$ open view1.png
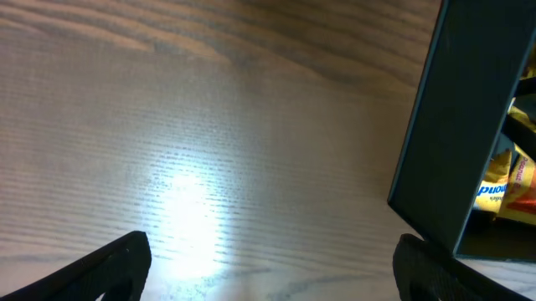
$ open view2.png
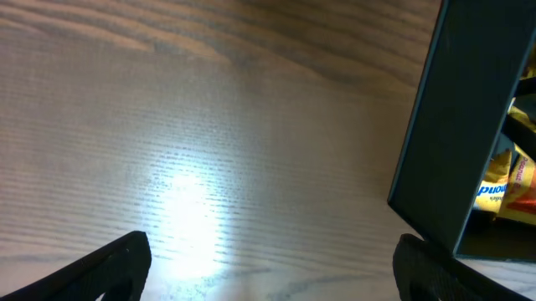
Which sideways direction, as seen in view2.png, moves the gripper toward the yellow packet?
right
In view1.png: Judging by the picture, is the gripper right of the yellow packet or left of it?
left
